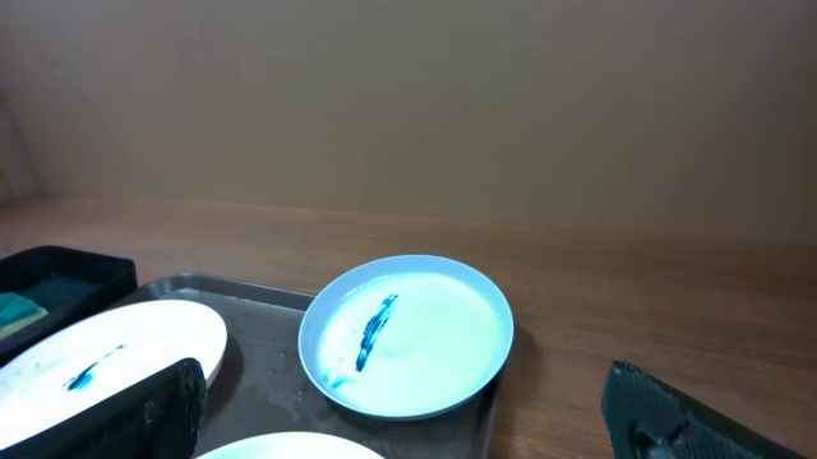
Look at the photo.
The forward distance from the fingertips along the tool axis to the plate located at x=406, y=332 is 0.230 m.
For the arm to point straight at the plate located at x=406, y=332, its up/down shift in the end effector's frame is 0.170 m down.
